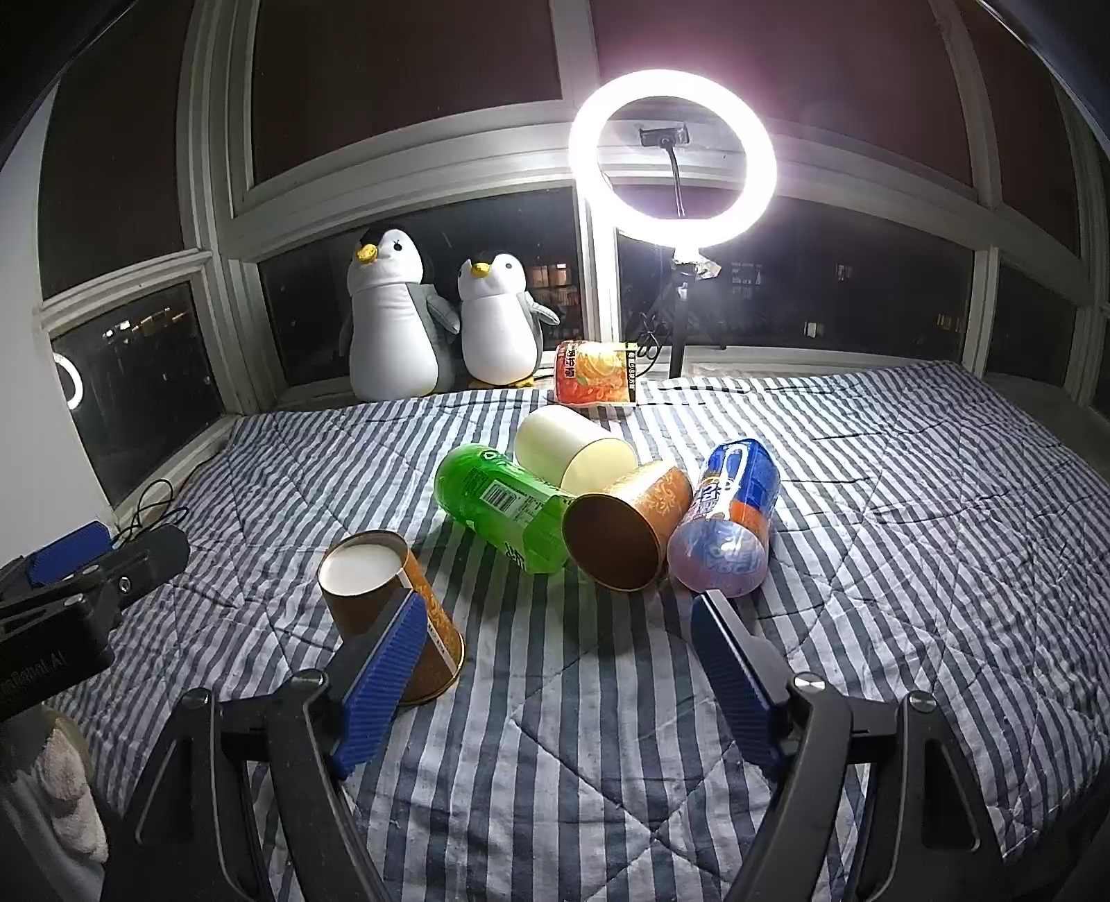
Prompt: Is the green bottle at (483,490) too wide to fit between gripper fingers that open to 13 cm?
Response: no

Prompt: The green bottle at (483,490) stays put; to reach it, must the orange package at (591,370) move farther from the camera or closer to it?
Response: closer

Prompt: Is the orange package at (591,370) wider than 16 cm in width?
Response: no

